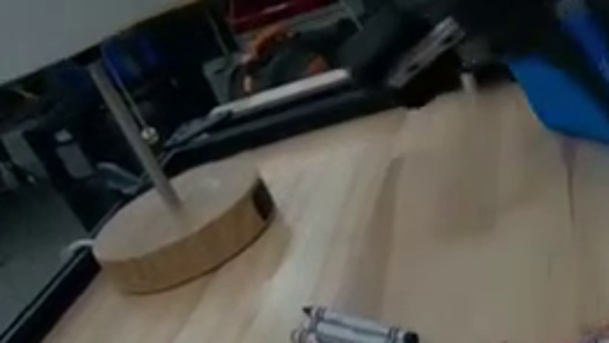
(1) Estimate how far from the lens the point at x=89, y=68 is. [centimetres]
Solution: I'd say 55.5 centimetres.
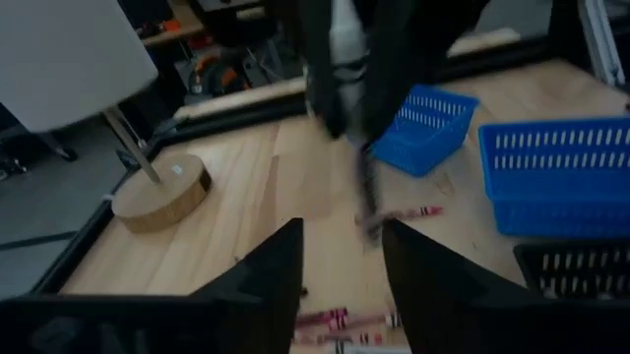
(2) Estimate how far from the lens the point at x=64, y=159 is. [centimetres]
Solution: I'd say 286.7 centimetres.
